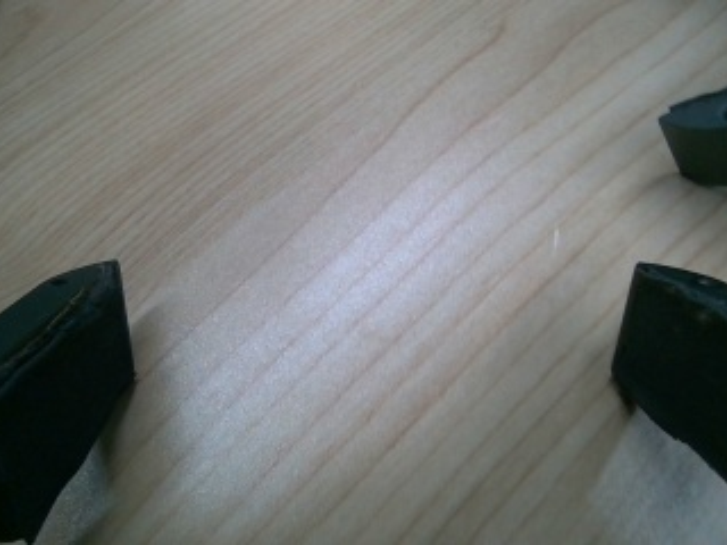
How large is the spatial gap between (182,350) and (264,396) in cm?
1.9

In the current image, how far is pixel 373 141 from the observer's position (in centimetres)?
11.7

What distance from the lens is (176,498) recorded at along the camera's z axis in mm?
83

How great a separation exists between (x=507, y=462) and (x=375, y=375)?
0.03 metres

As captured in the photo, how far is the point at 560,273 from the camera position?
10.6 centimetres

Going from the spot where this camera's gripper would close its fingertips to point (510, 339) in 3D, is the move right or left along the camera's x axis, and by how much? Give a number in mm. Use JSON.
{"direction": "right", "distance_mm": 28}

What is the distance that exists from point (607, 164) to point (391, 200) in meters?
0.05

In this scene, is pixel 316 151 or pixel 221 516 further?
pixel 316 151

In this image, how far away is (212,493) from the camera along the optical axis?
8.4 centimetres

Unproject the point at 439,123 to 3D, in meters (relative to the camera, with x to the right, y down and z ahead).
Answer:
(0.018, -0.036, 0.121)

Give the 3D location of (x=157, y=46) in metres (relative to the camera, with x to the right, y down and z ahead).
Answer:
(-0.055, -0.060, 0.126)

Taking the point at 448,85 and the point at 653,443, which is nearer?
the point at 653,443

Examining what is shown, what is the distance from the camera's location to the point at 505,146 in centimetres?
11.9

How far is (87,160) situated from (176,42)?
0.04 metres

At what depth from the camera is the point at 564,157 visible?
11.8cm

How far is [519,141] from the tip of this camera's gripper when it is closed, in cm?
5.3

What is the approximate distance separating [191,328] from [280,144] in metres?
0.05

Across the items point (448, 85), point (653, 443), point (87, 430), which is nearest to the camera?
point (87, 430)

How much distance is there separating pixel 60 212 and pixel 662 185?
0.14 metres

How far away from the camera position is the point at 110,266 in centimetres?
7.5

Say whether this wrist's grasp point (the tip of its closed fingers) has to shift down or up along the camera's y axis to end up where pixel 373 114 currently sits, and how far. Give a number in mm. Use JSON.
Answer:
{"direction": "up", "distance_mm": 45}

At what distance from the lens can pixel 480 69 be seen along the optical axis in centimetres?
12.9

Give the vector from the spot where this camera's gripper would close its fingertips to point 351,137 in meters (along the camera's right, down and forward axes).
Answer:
(-0.003, -0.039, 0.004)

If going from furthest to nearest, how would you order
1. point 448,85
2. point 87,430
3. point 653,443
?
point 448,85, point 653,443, point 87,430

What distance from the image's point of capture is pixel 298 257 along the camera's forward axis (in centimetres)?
10.3

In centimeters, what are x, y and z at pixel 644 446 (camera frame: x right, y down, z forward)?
(5.0, 3.1, 9.3)
